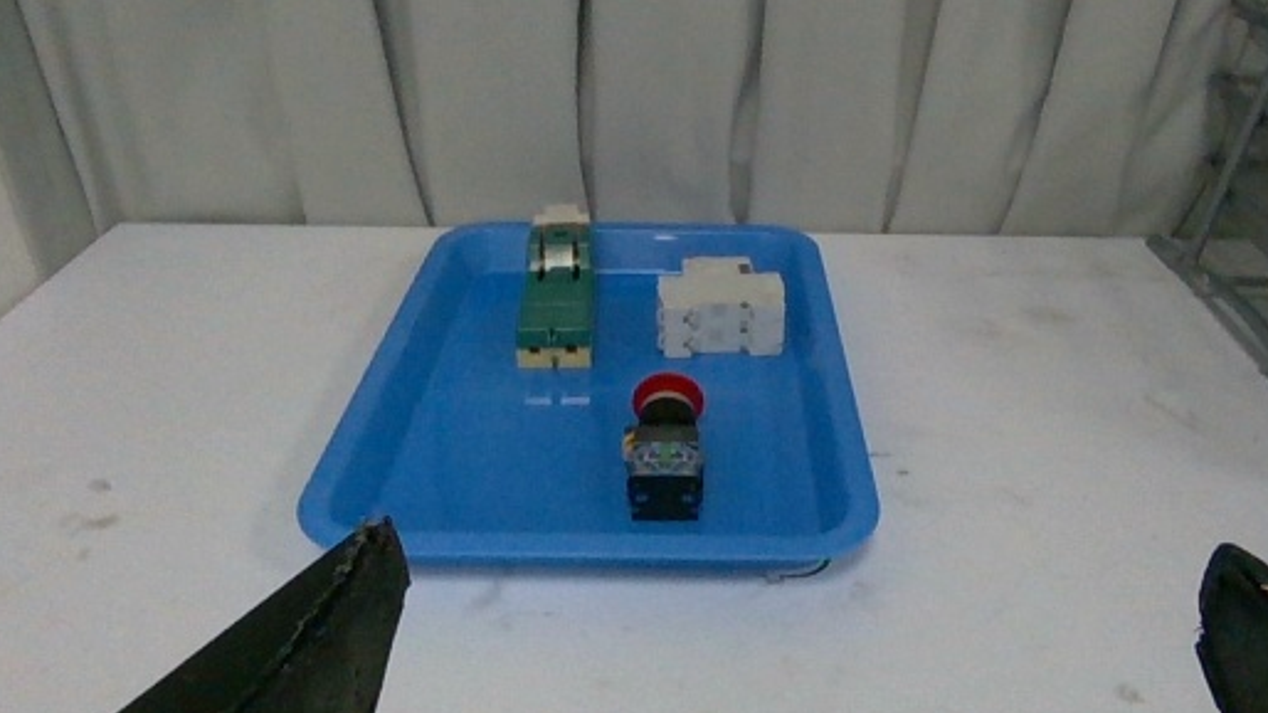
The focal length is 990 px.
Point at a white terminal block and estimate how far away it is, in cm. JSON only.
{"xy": [724, 307], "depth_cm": 59.5}
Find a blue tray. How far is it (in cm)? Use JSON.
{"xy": [492, 460], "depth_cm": 52.6}
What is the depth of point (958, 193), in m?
0.739
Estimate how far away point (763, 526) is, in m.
0.481
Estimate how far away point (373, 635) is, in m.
0.092
